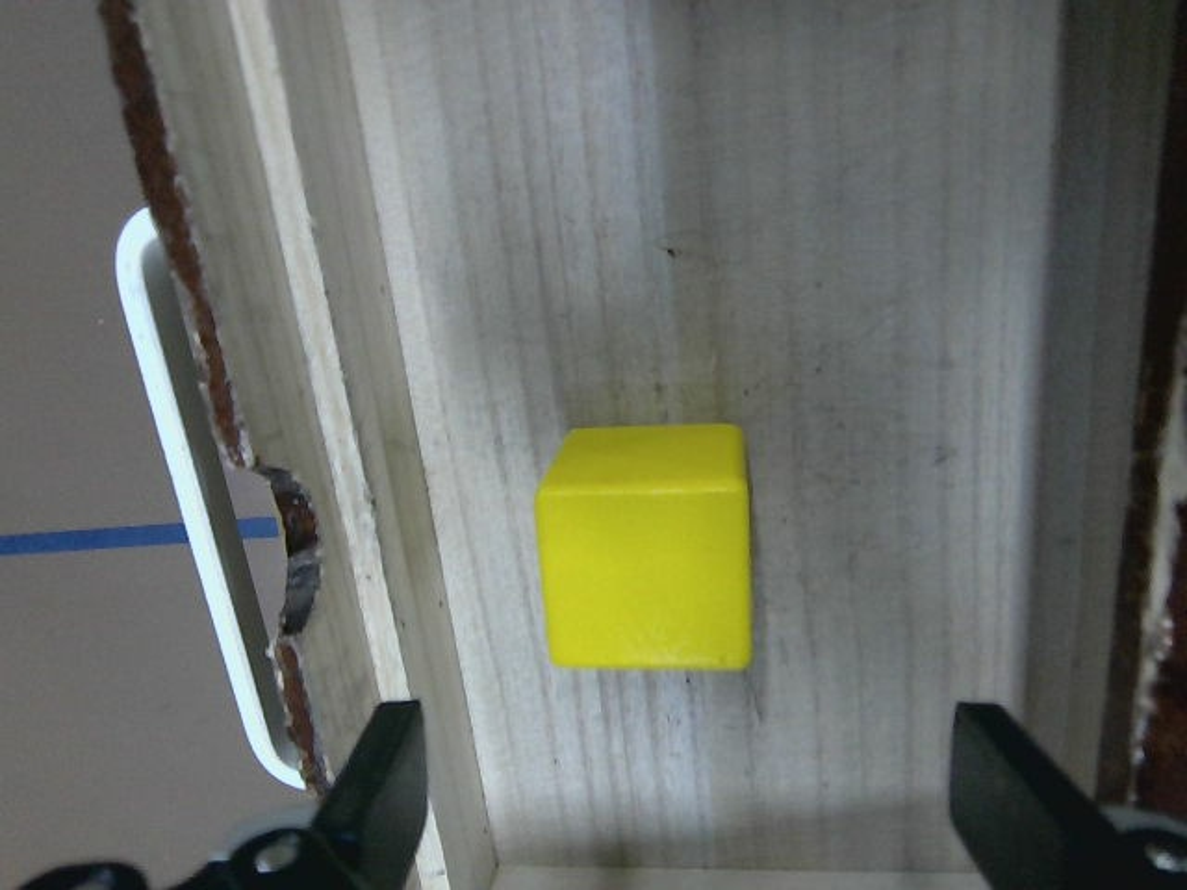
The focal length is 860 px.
The true width of the block is 4.8 centimetres.
The depth of the block is 19.4 centimetres.
